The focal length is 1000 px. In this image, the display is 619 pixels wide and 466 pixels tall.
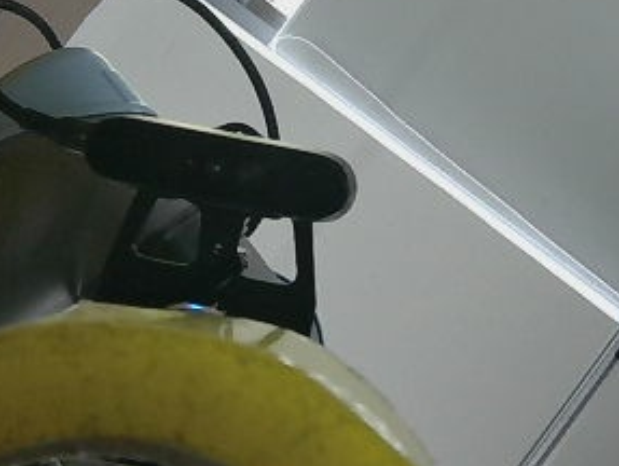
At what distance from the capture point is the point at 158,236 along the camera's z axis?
1.142 feet

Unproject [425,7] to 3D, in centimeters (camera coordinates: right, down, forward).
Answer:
(27.4, -53.1, 231.3)

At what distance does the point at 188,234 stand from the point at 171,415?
9.24 inches

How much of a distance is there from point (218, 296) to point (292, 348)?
20.8 centimetres

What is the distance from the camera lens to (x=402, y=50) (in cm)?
234.3

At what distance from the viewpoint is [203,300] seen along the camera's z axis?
0.335m

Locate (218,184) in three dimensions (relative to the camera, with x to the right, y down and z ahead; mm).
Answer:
(-28, -15, 310)

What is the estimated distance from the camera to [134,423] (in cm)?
12.1

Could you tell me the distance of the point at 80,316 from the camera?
0.433ft

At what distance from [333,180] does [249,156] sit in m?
0.027

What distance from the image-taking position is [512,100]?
2376mm

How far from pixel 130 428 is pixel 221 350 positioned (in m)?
0.014

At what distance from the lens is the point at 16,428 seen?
12.5cm

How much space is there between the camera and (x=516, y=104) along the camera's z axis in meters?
2.379

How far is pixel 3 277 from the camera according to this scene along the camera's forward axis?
409mm

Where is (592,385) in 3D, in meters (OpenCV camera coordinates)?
(0.435, 0.233, 1.551)
